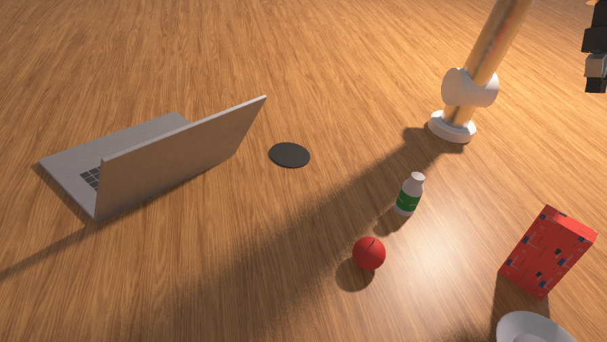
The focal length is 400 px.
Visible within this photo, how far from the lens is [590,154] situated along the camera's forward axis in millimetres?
1276

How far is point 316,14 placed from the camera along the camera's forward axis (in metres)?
1.94

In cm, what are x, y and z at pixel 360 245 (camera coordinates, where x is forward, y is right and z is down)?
(75.3, 10.7, 13.9)

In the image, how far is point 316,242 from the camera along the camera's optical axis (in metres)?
0.81

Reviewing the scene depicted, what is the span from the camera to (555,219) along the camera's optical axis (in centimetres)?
71.3

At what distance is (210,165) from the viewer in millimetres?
926

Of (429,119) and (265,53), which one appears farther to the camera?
(265,53)

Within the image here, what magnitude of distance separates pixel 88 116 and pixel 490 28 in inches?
40.94

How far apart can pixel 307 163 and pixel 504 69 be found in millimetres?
1216

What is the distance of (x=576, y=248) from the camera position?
0.70 meters

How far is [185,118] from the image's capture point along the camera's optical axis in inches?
42.52

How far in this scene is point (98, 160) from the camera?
2.888 ft

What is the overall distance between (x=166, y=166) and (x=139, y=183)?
0.06m

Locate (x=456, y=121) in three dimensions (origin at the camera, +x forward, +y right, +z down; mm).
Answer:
(1184, 449, -146)

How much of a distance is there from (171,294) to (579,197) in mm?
1050

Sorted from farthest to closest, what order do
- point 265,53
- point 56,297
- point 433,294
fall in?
1. point 265,53
2. point 433,294
3. point 56,297

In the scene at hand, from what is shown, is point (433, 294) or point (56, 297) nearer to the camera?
point (56, 297)

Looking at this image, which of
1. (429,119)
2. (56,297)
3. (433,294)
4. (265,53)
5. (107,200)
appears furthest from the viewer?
(265,53)

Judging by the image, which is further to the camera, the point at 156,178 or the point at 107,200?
the point at 156,178

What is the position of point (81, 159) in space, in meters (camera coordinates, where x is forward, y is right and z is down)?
(0.874, -0.481, -0.024)

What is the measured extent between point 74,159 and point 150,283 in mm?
374

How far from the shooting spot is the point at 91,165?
34.07 inches

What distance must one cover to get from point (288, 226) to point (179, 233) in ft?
0.71
